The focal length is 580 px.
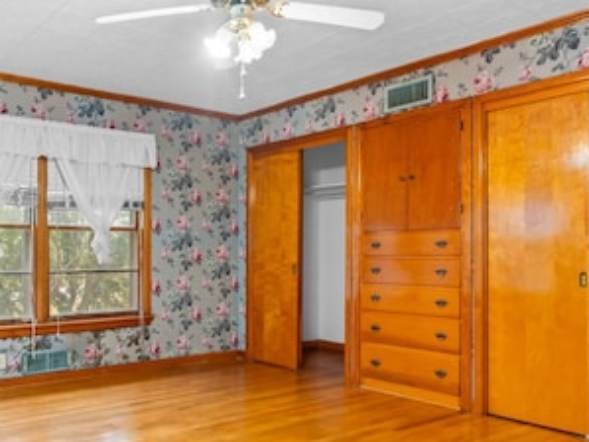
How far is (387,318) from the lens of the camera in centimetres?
475

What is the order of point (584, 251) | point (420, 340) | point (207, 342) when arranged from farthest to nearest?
1. point (207, 342)
2. point (420, 340)
3. point (584, 251)

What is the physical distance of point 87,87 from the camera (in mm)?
4849

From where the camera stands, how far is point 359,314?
495 centimetres

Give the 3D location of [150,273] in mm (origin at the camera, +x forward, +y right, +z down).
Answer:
(5285, -1358, 491)

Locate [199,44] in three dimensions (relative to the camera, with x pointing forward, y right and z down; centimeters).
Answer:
(394, -66, -119)

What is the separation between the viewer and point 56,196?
15.5 ft

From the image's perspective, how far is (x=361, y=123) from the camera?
500 cm

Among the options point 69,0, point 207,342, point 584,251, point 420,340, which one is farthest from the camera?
point 207,342

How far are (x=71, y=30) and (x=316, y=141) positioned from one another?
2471mm

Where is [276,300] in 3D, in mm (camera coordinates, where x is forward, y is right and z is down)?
(5696, -199, 788)

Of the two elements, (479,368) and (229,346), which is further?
(229,346)

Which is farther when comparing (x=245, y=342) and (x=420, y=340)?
(x=245, y=342)

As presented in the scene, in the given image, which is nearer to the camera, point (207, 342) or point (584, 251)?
point (584, 251)

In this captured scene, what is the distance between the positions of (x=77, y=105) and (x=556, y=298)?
3923mm

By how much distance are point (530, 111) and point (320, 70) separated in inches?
59.4

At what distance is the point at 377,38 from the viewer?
4004 mm

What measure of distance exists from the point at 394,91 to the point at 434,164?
69 cm

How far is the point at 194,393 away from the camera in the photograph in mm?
4397

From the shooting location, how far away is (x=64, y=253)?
4.76 m

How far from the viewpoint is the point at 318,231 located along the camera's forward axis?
697 cm

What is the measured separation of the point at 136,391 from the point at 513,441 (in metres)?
2.62

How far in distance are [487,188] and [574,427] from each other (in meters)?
1.59
